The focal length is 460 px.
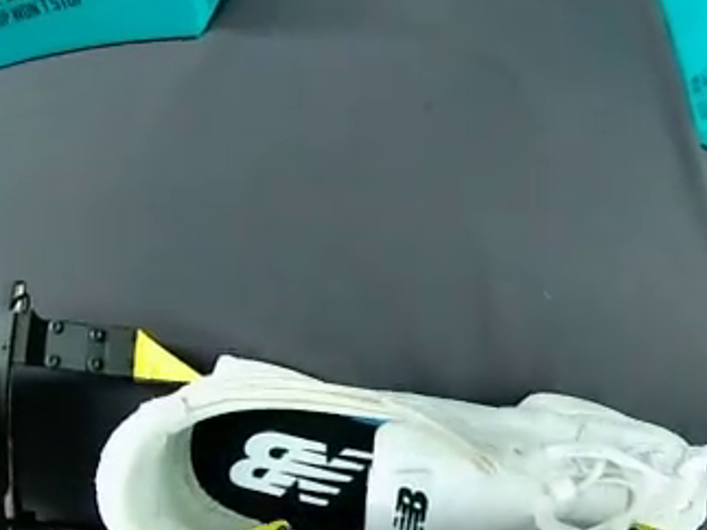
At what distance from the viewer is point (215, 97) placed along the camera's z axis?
27.1 cm

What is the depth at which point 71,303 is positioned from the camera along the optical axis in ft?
0.751

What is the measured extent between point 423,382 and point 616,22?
37.0 centimetres

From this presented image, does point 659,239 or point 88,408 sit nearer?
point 88,408

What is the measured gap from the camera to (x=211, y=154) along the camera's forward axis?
259 millimetres

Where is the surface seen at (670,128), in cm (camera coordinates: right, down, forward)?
(25.1, -13.1, 30.8)

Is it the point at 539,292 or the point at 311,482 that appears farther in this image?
the point at 539,292

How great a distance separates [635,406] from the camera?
239 millimetres

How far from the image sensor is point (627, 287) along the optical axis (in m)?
0.261

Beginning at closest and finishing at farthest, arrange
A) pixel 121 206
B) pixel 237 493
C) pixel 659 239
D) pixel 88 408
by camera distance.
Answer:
pixel 237 493, pixel 88 408, pixel 121 206, pixel 659 239

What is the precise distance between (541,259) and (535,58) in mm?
165

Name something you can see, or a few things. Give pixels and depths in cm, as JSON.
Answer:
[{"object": "insole", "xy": [303, 471], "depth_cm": 17.8}]

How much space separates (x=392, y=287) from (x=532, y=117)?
0.517 ft

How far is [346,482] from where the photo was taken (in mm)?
177

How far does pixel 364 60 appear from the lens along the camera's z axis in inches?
11.33

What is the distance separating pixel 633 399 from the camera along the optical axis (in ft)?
0.788

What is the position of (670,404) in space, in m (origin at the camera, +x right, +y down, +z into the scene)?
(0.209, 0.086, 0.242)

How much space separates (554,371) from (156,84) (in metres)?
0.311
